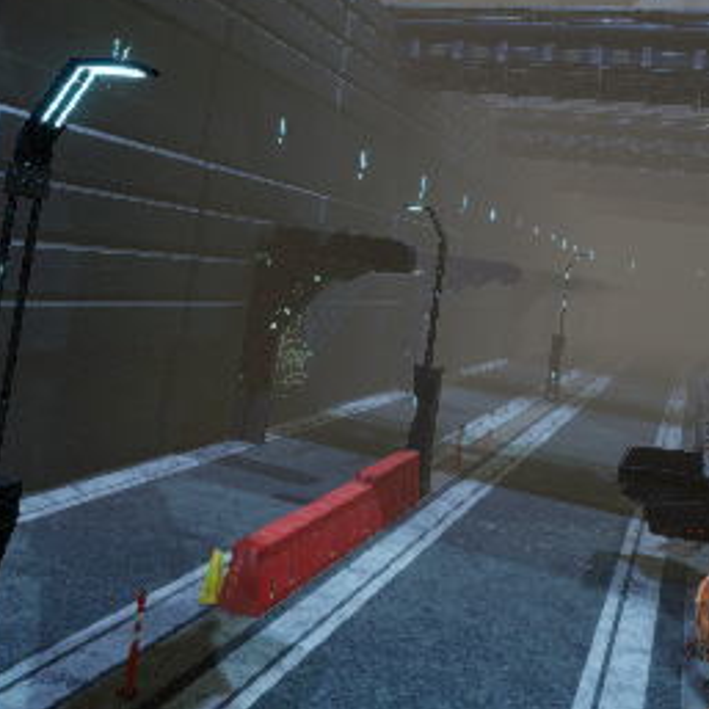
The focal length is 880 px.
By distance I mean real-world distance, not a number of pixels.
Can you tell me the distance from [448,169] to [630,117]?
9.46 meters

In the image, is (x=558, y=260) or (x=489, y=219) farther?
(x=558, y=260)

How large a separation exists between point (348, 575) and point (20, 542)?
458cm

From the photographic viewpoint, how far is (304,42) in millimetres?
20258

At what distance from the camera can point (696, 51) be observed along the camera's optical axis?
895 inches

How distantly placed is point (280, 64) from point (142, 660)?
13506mm

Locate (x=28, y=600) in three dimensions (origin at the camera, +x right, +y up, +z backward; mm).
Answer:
(-3820, -2722, -11008)

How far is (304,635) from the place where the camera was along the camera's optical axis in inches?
443

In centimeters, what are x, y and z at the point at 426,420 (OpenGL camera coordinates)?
(138, -109, -1778)

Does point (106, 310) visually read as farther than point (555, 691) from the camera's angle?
Yes

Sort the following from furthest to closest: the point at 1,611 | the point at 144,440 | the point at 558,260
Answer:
the point at 558,260
the point at 144,440
the point at 1,611

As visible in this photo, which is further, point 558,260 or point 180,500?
point 558,260

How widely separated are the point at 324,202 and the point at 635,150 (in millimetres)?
20254

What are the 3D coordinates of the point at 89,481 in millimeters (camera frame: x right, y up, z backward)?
(-4596, -2015, -15892)

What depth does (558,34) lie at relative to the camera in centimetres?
2391

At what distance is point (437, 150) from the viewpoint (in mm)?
31633

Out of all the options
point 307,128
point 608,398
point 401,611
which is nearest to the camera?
point 401,611

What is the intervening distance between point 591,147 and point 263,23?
78.6 feet

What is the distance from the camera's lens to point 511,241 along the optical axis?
4743 cm

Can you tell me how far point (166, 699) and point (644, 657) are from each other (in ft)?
20.1

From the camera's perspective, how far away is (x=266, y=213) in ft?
66.1

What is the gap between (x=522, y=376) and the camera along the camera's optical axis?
41.6m

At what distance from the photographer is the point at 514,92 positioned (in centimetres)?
2654
